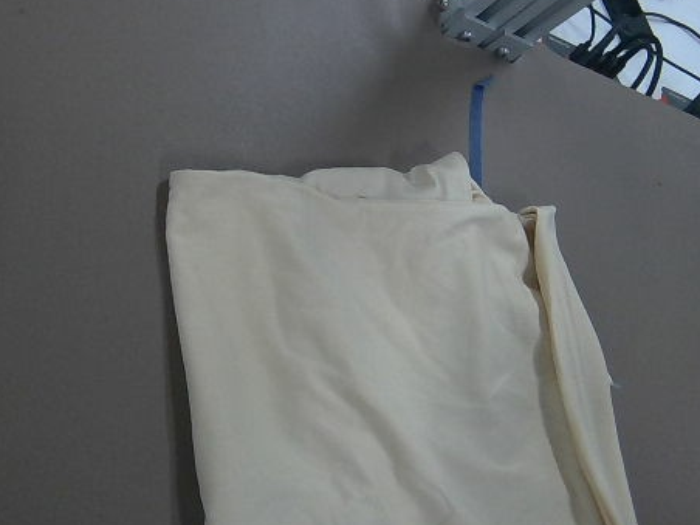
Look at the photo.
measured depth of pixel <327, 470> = 14 in
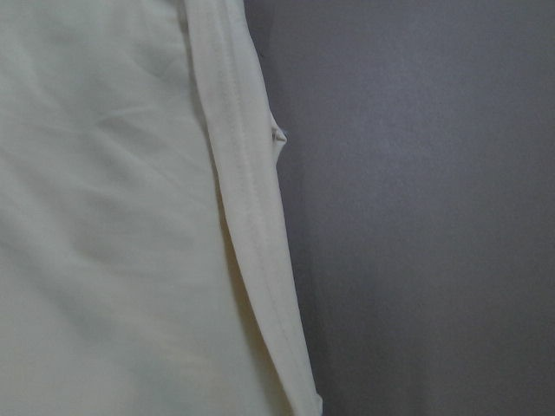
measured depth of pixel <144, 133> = 9 in
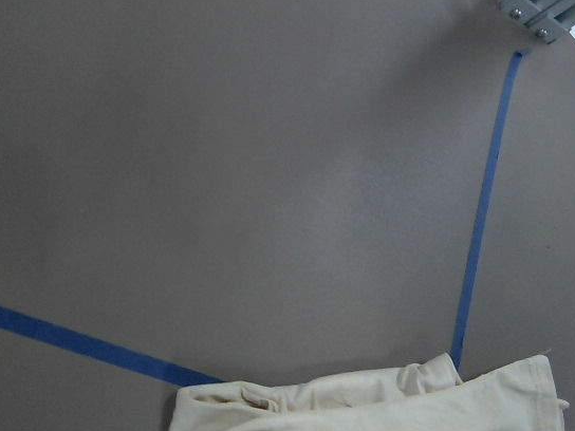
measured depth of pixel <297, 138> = 13 in
